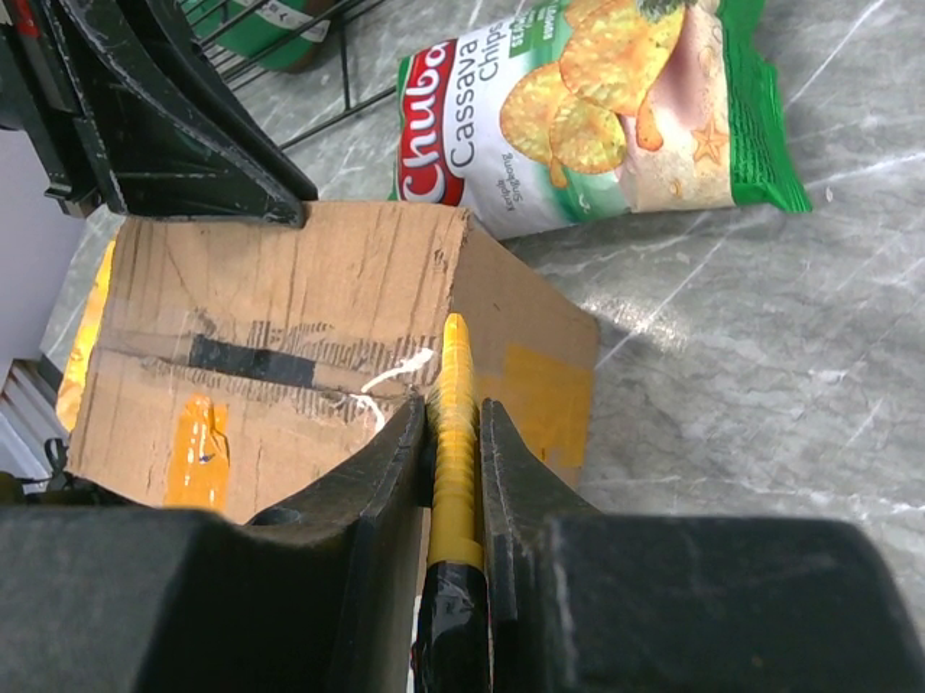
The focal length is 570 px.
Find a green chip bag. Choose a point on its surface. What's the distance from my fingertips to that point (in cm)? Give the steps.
Where the fingertips would meet: at (453, 414), depth ~ 14.9 cm
Green chip bag: at (573, 111), depth ~ 30.9 cm
Forward = object depth - fingertip depth = 30.9 - 14.9 = 16.0 cm
Right of the fingertips ~ 6.0 cm
Down from the fingertips ~ -14.5 cm
Total distance = sqrt(forward**2 + right**2 + down**2) = sqrt(16.0**2 + 6.0**2 + (-14.5)**2) = 22.4 cm
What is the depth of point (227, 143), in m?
0.25
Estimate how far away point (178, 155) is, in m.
0.25
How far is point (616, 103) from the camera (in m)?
0.30
